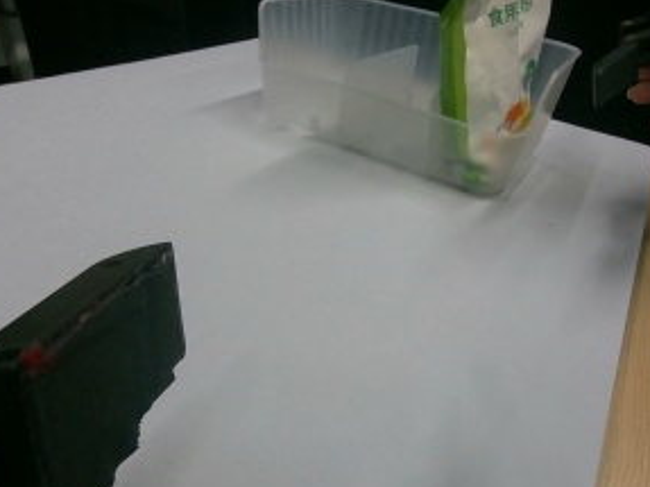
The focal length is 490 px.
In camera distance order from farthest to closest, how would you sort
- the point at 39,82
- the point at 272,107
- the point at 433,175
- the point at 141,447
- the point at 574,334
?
the point at 39,82 → the point at 272,107 → the point at 433,175 → the point at 574,334 → the point at 141,447

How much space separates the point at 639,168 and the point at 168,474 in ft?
1.479

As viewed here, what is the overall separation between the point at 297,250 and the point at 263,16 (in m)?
0.222

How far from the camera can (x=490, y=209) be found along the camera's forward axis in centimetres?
33.3

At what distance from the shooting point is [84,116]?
40.0 centimetres

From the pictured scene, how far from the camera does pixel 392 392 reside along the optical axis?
0.650 ft

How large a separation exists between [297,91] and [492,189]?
16.7 centimetres

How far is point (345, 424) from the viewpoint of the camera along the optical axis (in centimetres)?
18.4

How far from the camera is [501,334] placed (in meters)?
0.231

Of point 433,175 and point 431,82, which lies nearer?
point 433,175

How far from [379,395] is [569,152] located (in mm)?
348

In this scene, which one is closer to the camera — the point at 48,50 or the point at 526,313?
the point at 526,313

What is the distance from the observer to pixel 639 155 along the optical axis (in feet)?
1.468

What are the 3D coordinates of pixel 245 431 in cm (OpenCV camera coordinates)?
(-2.8, 6.8, 18.0)

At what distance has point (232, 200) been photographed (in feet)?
1.029

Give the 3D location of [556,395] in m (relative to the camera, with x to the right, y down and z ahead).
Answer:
(0.099, 0.065, 0.201)

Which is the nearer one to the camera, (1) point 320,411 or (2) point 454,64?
(1) point 320,411

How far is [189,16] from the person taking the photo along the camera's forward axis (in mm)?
1474

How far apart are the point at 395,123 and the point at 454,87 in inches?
1.97

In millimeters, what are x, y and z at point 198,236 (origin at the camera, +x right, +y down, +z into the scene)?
(-69, -4, 278)

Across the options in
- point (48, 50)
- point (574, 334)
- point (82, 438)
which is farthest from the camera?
point (48, 50)

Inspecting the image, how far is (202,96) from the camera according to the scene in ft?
1.514

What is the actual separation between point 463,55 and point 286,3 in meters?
0.180
